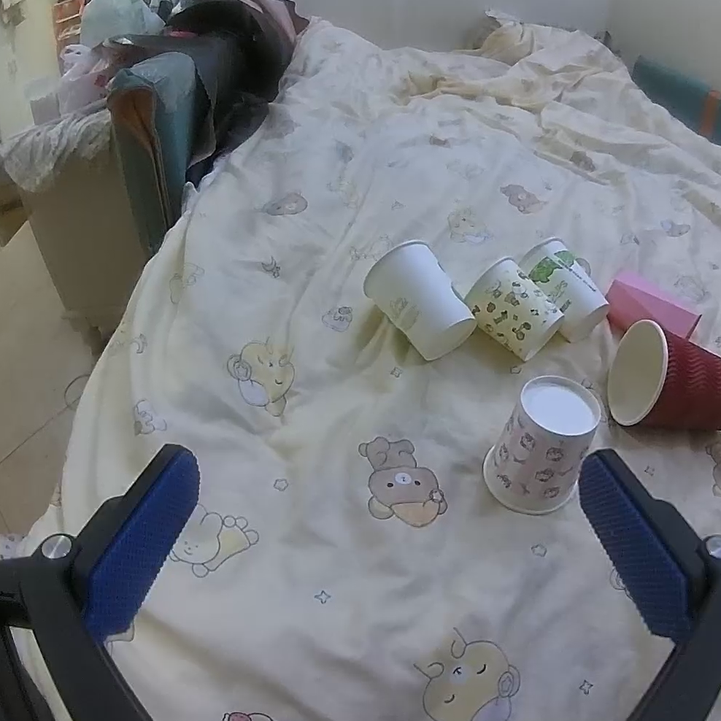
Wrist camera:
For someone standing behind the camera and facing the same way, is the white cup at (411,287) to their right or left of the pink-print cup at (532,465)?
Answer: Left.
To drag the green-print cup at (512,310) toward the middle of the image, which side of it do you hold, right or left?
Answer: Left.
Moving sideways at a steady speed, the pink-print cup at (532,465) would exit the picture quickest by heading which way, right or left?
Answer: Right.
